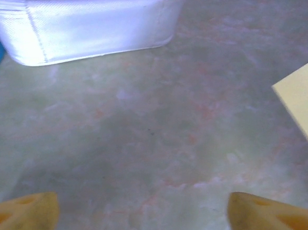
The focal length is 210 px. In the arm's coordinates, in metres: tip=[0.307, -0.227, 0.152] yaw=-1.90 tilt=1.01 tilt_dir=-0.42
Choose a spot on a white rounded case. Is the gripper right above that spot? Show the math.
White rounded case: pixel (88, 26)
Where the gripper would land: (122, 214)
Offset right in the picture ≈ -0.058 m
Offset up in the picture ≈ 0.203 m
Picture right, in the arm's axes = (cos(yaw), sin(yaw)) = (cos(-1.90), sin(-1.90)) = (-0.323, -0.946)
Picture up, in the arm's axes = (-sin(yaw), cos(yaw)) = (0.946, -0.323)
Move = offset right × picture right + offset up × picture up = -0.058 × (-0.323, -0.946) + 0.203 × (0.946, -0.323) = (0.211, -0.011) m
New position = tip + move = (0.307, -0.227) + (0.211, -0.011) = (0.518, -0.238) m
Length of the move = √(0.211² + (-0.011)²) = 0.211 m
Lined up (within 0.02 m)? 0.211 ≥ 0.02, so no
